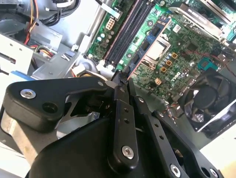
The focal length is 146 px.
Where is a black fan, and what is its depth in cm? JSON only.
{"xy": [212, 100], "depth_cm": 24.0}
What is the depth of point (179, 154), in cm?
9.1
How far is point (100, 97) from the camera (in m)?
0.111
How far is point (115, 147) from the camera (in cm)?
6.2
